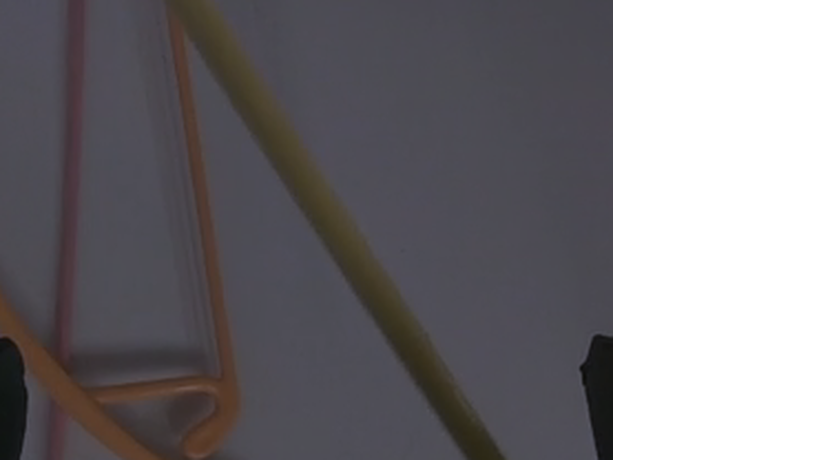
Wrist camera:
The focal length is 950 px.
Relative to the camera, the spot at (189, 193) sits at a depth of 14.7 inches.
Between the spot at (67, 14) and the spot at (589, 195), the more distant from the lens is the spot at (589, 195).
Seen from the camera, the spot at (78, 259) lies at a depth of 13.6 inches.
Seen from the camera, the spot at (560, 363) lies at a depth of 17.6 inches.
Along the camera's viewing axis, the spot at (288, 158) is 15.3 inches out.
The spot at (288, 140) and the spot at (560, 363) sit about 6.7 inches from each other.
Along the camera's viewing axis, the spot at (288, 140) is 15.5 inches out.
